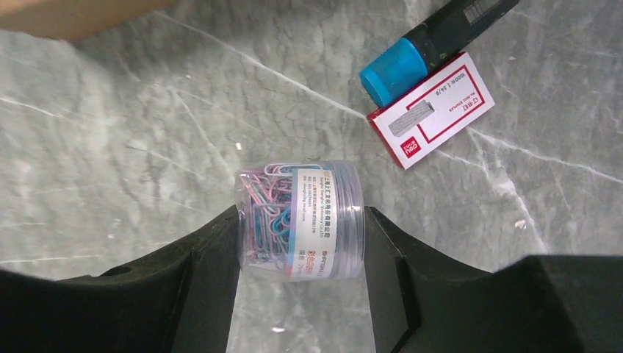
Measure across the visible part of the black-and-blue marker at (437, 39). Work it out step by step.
True size ≈ 2.7 cm
Edges: (424, 21), (452, 58)
Size in pixels = √((452 - 424)² + (58 - 21)²) = 46 px
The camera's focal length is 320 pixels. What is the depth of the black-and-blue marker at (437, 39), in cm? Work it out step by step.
Distance = focal length · true size / size in pixels = 320 · 2.7 / 46 = 18.8 cm
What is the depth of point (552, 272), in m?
0.033
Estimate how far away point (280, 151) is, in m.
0.197
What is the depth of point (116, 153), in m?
0.185
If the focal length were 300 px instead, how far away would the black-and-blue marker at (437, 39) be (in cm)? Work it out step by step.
Distance = focal length · true size / size in pixels = 300 · 2.7 / 46 = 17.6 cm
